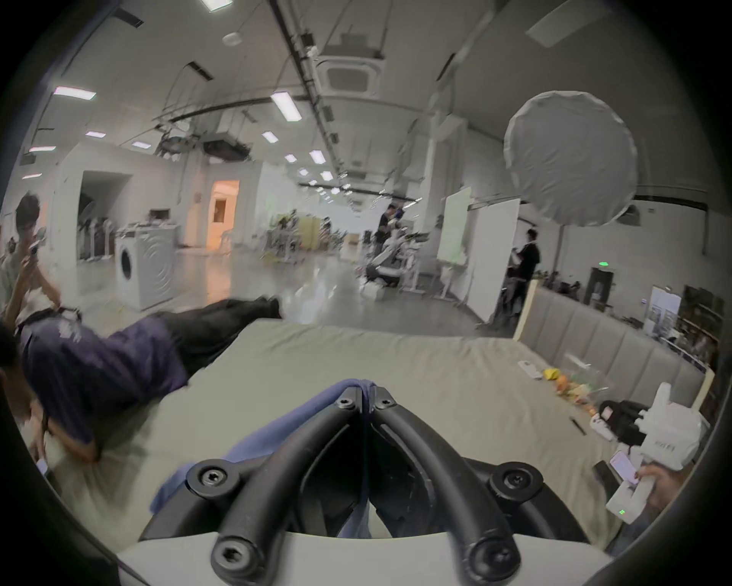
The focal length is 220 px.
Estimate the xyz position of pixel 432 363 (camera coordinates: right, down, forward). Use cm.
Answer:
(26.6, 27.9, 82.1)

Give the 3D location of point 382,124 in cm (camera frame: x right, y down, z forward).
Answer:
(52.3, -531.0, 544.5)

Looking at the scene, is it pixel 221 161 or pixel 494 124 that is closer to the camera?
pixel 494 124

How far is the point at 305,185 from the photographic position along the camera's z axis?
6.83m

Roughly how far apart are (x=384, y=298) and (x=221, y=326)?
289.3 cm

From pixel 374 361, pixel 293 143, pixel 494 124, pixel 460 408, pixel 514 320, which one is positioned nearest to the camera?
pixel 460 408

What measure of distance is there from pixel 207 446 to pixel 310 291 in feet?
10.12

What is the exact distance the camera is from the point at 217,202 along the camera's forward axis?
5.64 meters

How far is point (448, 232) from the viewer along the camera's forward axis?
4.15 metres

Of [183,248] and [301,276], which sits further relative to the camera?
[183,248]

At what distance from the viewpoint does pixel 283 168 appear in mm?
6646

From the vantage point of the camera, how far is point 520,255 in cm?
350.5

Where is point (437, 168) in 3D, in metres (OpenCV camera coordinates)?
(2.015, -3.534, 5.258)

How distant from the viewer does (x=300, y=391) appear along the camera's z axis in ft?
1.85

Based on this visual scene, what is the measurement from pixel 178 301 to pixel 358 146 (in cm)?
738.2

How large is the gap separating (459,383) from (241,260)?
5368mm

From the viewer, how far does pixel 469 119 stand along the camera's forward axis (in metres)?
4.19

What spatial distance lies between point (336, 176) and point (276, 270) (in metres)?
4.74

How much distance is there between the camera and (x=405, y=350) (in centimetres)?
89.6

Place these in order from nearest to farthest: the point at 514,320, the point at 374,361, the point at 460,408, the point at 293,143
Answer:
the point at 460,408 < the point at 374,361 < the point at 514,320 < the point at 293,143

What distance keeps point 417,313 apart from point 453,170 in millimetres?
4776

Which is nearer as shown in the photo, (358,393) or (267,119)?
(358,393)

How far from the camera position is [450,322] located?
109.52 inches
